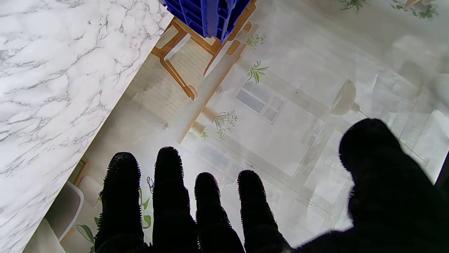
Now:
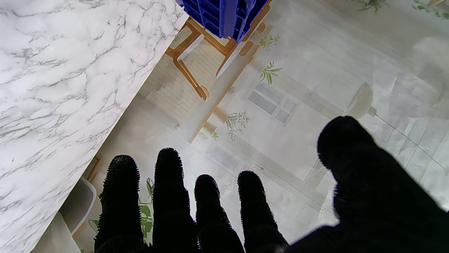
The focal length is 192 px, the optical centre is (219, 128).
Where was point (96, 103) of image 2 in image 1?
[79, 104]
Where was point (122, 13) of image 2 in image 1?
[104, 13]
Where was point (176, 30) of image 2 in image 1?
[162, 29]
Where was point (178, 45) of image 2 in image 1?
[164, 44]
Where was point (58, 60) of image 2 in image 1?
[37, 61]
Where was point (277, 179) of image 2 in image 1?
[267, 176]
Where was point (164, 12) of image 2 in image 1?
[148, 11]
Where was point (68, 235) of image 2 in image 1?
[56, 241]
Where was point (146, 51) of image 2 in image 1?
[130, 51]
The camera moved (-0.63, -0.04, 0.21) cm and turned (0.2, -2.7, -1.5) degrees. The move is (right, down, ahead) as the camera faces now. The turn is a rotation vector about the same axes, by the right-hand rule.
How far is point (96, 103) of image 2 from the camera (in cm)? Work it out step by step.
In image 1: (79, 104)
Lens distortion: small
With the camera's turn undone = (79, 104) rotated by (-0.2, 2.7, 1.5) degrees = (93, 102)
Shift in x = 93 − 96 = -3 px, too small to triangulate
Estimated depth ≈ 34.5 cm
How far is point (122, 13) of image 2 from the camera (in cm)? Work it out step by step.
In image 1: (104, 13)
Lens distortion: small
With the camera's turn undone = (104, 13) rotated by (-0.2, 2.7, 1.5) degrees = (119, 14)
Shift in x = 119 − 122 = -3 px, too small to triangulate
Estimated depth ≈ 26.0 cm
